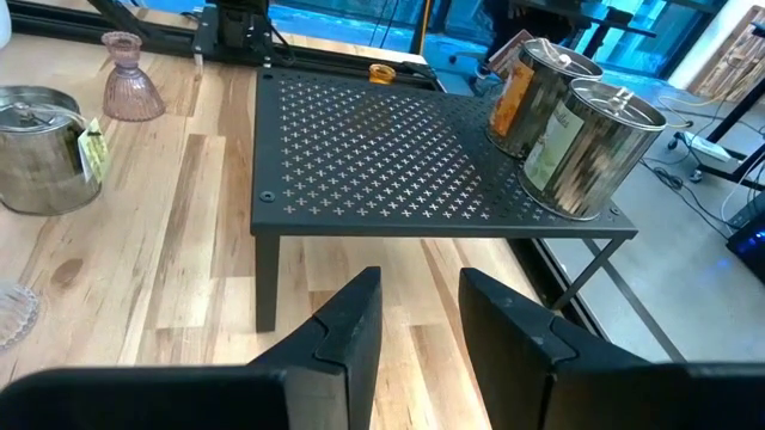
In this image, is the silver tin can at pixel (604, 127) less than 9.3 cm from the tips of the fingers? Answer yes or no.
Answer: No
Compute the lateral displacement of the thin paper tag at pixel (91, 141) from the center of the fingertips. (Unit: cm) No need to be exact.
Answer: Left 28 cm
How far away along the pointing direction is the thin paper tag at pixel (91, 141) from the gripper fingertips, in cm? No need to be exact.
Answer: 25 cm
